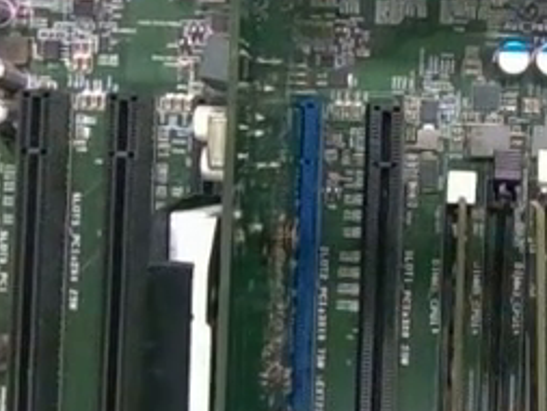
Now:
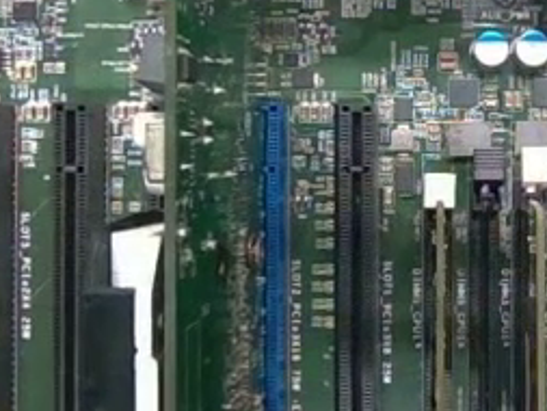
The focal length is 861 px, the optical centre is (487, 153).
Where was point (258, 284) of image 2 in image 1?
[292, 267]
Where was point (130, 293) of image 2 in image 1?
[189, 266]
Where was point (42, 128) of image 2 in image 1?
[95, 115]
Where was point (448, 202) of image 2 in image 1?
[469, 198]
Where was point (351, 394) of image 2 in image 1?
[372, 372]
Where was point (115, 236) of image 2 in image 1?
[174, 216]
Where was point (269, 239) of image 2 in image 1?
[302, 225]
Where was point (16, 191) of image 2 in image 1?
[69, 173]
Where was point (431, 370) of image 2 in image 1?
[446, 353]
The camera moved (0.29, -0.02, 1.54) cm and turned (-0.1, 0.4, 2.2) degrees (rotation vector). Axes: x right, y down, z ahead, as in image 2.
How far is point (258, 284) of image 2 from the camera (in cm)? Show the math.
Match in image 1: (292, 267)
Lens distortion: small
With the camera's turn undone = (292, 267) rotated by (0.1, -0.4, -2.2) degrees = (290, 273)
Disparity in x = 290 - 258 = 32 px
Pixels from centre = 290 - 487 = -197 px
Depth = (focal length * move right - pixels from centre * move ahead) / disparity = (861 * 0.29 - (-197) * 1.54) / 32 = (249.69 - (-303.38)) / 32 = 553.07 / 32 = 17.3 cm
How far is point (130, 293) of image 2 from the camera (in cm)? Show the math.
Match in image 1: (189, 266)
Lens distortion: small
With the camera's turn undone = (189, 266) rotated by (0.1, -0.4, -2.2) degrees = (187, 276)
Disparity in x = 187 - 130 = 57 px
Pixels from centre = 187 - 487 = -300 px
Depth = (focal length * move right - pixels from centre * move ahead) / disparity = (861 * 0.29 - (-300) * 1.54) / 57 = (249.69 - (-462)) / 57 = 711.69 / 57 = 12.5 cm
